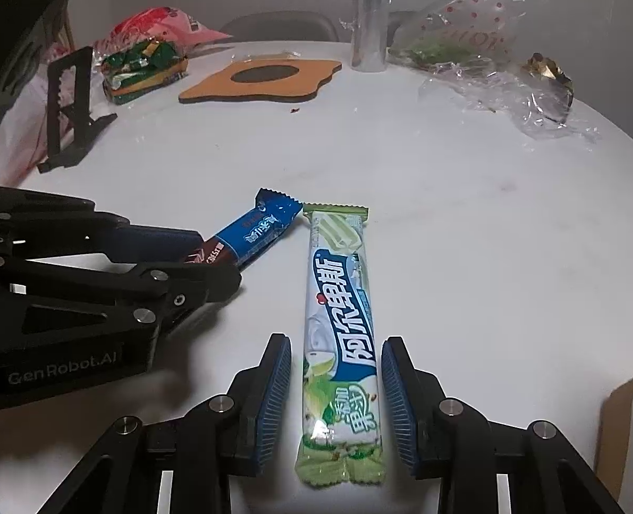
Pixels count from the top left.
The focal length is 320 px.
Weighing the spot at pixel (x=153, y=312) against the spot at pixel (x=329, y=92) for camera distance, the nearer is the spot at pixel (x=153, y=312).
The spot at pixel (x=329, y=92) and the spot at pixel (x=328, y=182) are 7.7 inches apart.
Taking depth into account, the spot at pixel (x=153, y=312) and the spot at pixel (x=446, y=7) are 18.6 inches apart.
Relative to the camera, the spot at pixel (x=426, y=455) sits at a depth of 2.4 inches.
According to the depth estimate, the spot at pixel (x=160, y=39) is 14.8 inches from the camera.
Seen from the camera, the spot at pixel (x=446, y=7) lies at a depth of 12.3 inches.
